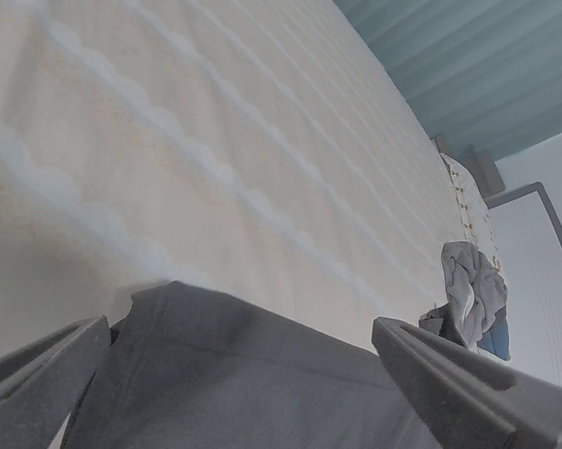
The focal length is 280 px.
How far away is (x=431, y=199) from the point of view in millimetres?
734

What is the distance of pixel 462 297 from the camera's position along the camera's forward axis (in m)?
0.568

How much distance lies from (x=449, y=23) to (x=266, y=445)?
5.336 feet

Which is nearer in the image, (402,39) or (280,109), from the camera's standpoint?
(280,109)

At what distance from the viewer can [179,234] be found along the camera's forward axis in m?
0.152

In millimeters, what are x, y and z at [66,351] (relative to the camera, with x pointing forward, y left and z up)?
(63, 58, -38)

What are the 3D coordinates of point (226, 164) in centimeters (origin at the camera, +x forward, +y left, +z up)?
(19.5, 3.8, 4.2)

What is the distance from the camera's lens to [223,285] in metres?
0.165

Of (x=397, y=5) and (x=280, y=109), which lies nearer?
(x=280, y=109)

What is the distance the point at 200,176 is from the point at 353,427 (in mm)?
232

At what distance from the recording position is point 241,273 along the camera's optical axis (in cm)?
17.8

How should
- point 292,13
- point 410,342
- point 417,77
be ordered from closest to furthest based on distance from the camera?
point 410,342 → point 292,13 → point 417,77

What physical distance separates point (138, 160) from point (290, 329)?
0.473 ft

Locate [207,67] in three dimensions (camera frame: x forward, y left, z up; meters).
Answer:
(0.207, 0.059, 0.129)

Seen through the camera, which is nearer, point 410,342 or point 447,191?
point 410,342

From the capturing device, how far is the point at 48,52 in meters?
0.107

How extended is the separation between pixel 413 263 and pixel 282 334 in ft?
1.118

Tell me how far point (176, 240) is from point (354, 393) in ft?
0.634

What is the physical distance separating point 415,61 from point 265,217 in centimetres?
149.1

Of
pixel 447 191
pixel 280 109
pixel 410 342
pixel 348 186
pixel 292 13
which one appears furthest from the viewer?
pixel 447 191

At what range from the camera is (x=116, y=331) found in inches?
4.40

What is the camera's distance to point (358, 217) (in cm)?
33.2

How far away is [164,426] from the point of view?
110 millimetres
